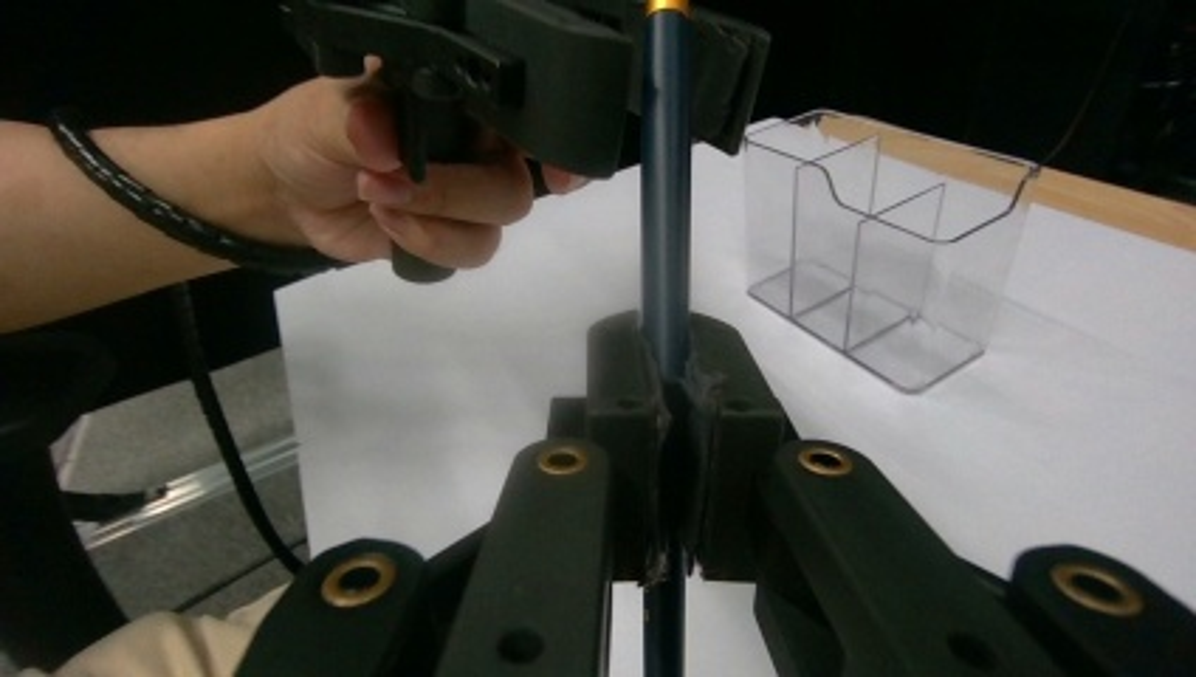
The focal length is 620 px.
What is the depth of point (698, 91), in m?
0.13
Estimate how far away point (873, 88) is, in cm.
148.0
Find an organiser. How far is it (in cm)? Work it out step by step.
Location: (841, 218)
Endpoints: (749, 218), (1002, 285)
Apparent span = √((1002 - 749)² + (285 - 218)²) = 262 px
Real span ≈ 13.0 cm
Distance = focal length · real span / apparent span = 620 · 13.0 / 262 = 30.8 cm
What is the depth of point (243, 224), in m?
0.26
